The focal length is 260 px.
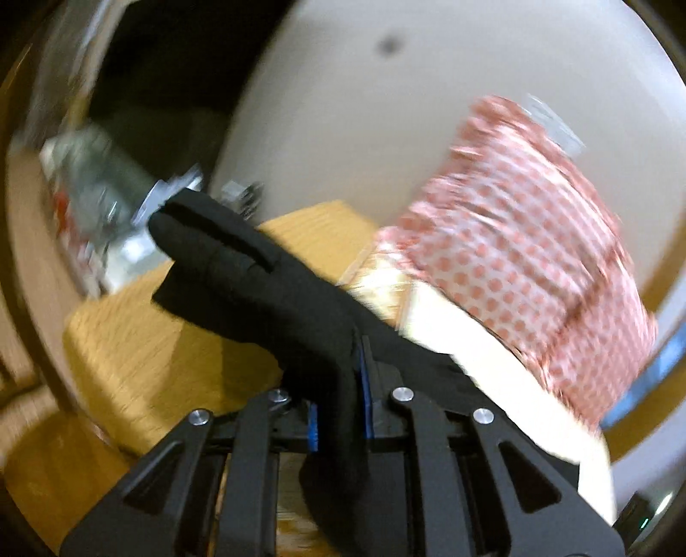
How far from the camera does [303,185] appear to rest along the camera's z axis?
65.5 centimetres

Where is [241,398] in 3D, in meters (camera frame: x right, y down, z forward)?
(-0.071, 0.084, 0.163)

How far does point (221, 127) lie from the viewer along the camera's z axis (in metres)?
0.473

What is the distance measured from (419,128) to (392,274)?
0.356m

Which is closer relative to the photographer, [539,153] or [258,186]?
[539,153]

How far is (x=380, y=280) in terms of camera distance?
40.5 centimetres

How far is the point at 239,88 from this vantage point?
423mm

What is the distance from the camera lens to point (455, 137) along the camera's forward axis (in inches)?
19.44

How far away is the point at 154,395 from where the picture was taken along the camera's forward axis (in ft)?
0.424

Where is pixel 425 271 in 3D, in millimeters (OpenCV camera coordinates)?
(163, -18, 497)

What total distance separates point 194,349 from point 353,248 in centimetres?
31.8

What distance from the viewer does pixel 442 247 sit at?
47.1 cm

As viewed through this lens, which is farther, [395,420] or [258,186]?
[258,186]

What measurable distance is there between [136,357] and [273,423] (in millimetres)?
144

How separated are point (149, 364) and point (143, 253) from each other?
1.808ft

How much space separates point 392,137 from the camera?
0.543 m

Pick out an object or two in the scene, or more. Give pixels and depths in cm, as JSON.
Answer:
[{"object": "yellow patterned bedspread", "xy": [142, 339], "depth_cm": 15.1}, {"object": "bed", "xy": [172, 343], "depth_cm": 16.5}]

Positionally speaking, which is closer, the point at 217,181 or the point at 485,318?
the point at 485,318
